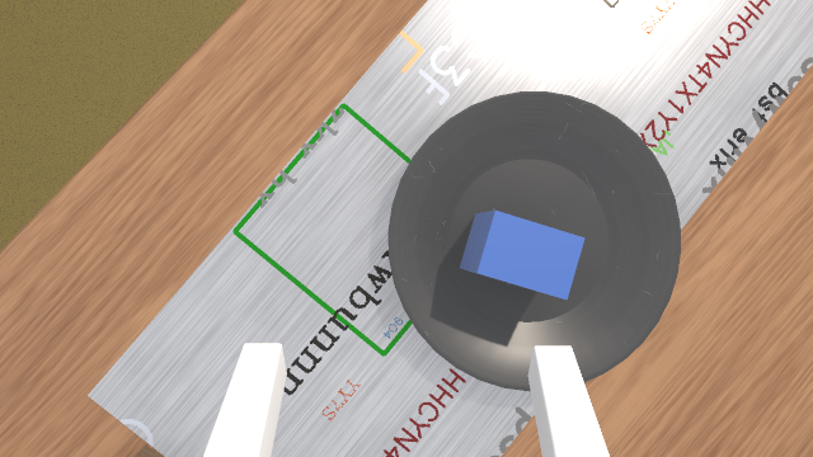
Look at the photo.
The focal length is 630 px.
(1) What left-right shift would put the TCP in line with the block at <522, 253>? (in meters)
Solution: Just about 0.064 m right.
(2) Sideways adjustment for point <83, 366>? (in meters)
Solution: Close to 0.202 m left.
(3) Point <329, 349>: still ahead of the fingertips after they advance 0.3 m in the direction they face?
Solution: No
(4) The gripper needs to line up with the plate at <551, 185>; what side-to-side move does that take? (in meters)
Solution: Roughly 0.094 m right for the plate at <551, 185>.
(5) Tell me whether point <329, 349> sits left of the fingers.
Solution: Yes
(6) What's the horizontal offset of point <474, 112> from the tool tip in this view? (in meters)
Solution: Probably 0.040 m right.
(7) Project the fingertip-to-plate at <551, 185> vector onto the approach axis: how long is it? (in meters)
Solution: Approx. 0.254 m.
